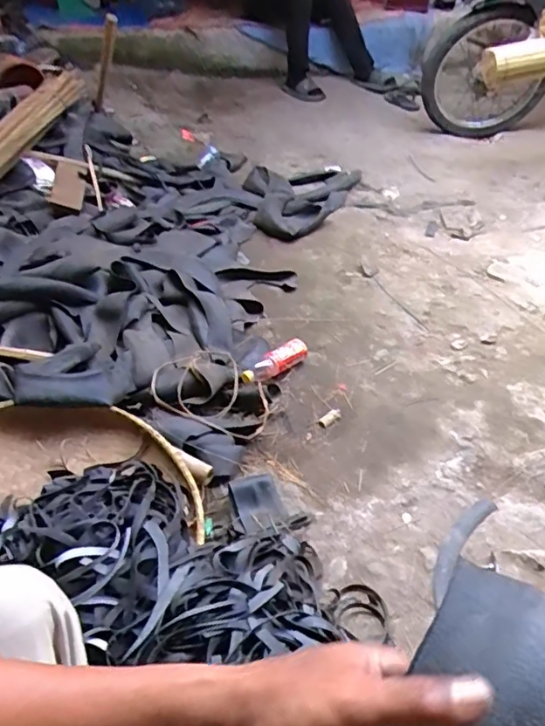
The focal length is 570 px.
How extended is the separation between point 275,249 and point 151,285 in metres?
0.463

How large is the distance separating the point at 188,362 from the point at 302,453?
1.024 ft

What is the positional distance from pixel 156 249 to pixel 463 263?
0.889 m

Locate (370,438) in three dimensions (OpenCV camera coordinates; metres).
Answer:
(0.207, 0.159, 1.196)

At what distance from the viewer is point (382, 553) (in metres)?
0.977

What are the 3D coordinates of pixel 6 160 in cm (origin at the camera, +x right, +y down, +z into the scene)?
(-65.9, -50.3, 141.0)

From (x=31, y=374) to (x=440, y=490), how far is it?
782 millimetres

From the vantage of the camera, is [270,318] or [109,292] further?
[270,318]

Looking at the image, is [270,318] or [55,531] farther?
[270,318]

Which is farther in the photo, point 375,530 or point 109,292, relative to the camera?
point 109,292

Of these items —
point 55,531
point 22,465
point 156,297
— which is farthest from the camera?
point 156,297

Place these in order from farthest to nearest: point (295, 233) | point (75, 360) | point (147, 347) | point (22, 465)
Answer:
point (295, 233)
point (147, 347)
point (75, 360)
point (22, 465)

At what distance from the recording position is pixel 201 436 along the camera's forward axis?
3.675 feet

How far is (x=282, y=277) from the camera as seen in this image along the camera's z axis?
1566 mm

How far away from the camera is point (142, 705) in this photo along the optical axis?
0.297 metres

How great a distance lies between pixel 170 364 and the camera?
1224 mm

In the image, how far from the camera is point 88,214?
1517 millimetres

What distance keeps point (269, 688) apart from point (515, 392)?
1140 mm

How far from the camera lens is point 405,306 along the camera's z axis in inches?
60.54

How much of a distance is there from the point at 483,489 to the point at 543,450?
167 millimetres

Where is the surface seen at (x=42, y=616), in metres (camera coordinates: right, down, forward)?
(-0.158, 0.175, 0.392)

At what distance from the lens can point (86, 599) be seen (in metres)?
0.781

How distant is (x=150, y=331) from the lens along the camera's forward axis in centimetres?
128.4
